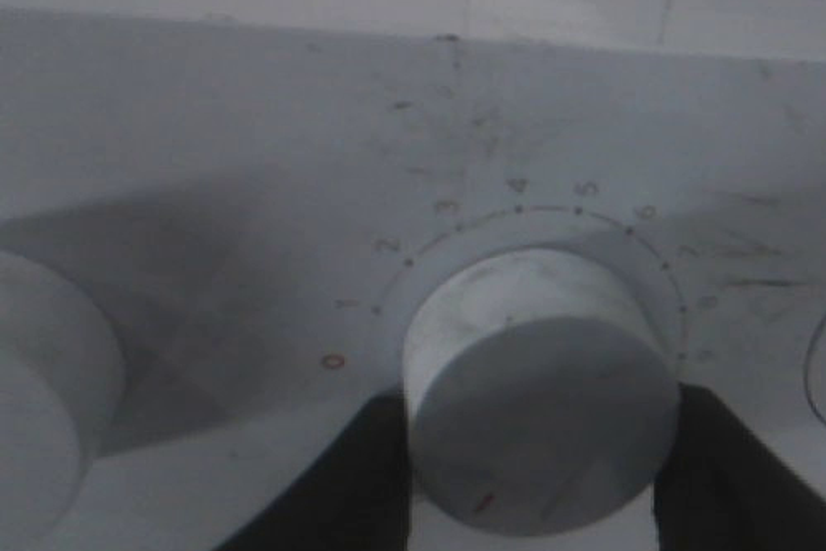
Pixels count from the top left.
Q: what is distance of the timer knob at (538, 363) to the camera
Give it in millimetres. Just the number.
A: 101
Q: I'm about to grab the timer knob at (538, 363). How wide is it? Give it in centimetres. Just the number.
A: 3.5
